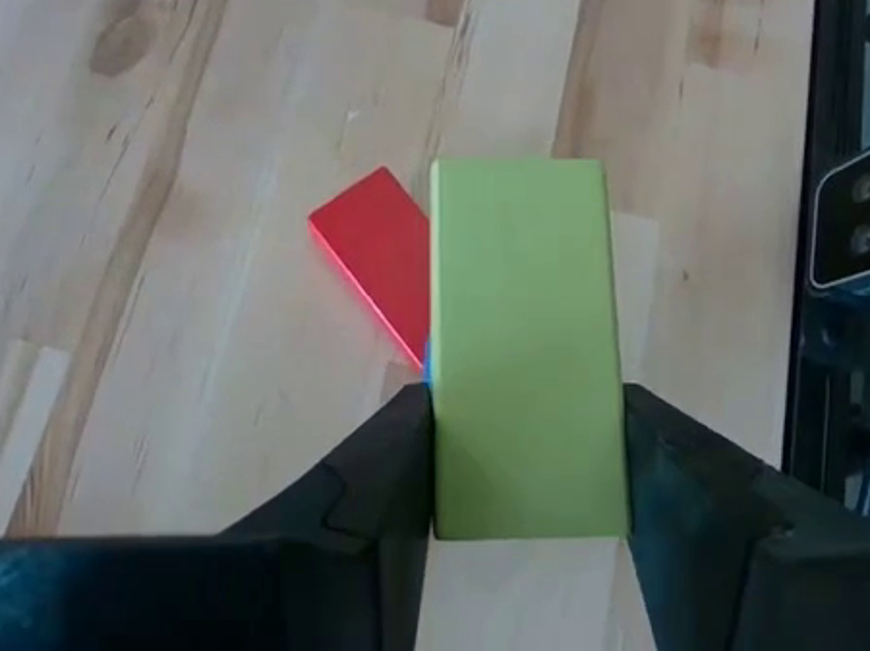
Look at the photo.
- Which wording, farther from or closer to, turns 'the green block seen at <528, 400> is ___ the lens than the red block seen at <370, 226>' into a correct statement?
- Closer to
- If sunlight bounced off a mirror at the green block seen at <528, 400> and landed on the red block seen at <370, 226>, which way in the frame would the reflected light travel, right or left?
- Left
- If a card slides sideways across the lens and the red block seen at <370, 226> is still visible after the green block seen at <528, 400> is hidden, which side did the card come from, right or left?
- Right
- If this scene were split into depth-ordered layers for compositing, would the layer for the green block seen at <528, 400> sit above the layer for the red block seen at <370, 226>?
- Yes
